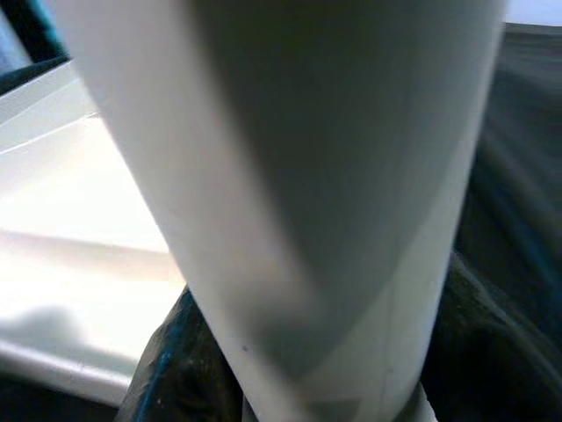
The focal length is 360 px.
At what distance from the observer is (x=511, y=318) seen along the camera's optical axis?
59mm

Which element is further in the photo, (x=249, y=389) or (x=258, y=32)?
(x=249, y=389)

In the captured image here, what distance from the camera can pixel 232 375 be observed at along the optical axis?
0.06 m

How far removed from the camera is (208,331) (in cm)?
6.2

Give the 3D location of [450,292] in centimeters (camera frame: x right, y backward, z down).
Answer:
(2.9, -6.1, 1.5)

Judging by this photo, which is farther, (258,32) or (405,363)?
(405,363)

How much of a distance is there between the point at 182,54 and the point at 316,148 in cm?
2.0

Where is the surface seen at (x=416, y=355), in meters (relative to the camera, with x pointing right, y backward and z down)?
(0.023, -0.061, 0.026)

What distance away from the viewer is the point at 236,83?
4.3cm

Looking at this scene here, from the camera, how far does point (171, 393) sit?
55mm

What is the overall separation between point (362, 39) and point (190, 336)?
0.05 metres

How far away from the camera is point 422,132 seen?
0.176 ft

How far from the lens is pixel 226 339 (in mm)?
61

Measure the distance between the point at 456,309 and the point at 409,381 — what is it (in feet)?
0.05

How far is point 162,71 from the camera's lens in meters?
0.04

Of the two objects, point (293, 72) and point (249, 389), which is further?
point (249, 389)

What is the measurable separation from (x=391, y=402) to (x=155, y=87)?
0.06m

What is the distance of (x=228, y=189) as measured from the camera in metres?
0.05

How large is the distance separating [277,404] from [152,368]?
0.073 ft

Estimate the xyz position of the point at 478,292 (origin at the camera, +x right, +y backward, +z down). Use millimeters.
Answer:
(34, -61, 15)
